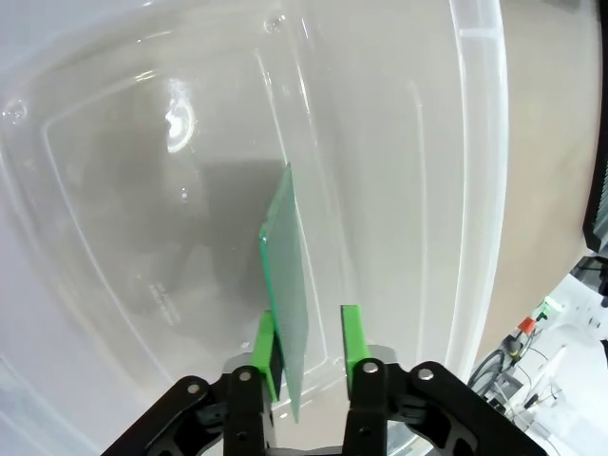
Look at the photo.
viewer distance to pixel [212, 182]: 172 millimetres.
viewer distance to pixel [68, 134]: 129 millimetres.
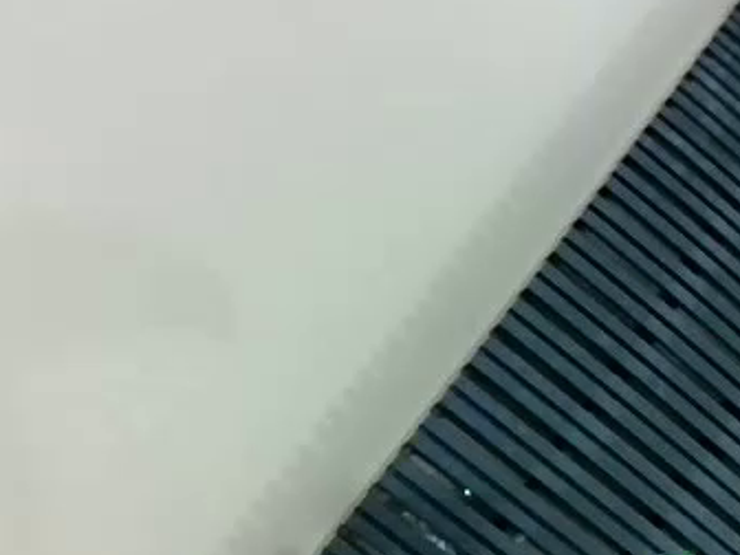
viewer distance to pixel [234, 188]: 275 millimetres.
viewer distance to pixel [120, 324]: 260 millimetres.
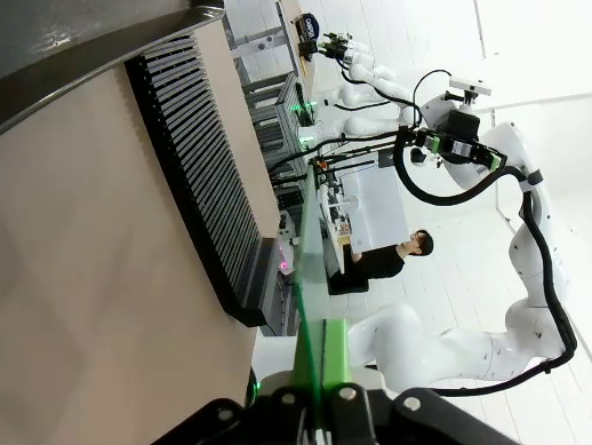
viewer distance to pixel [440, 259]: 4357 millimetres.
viewer distance to pixel [304, 65]: 2360 millimetres.
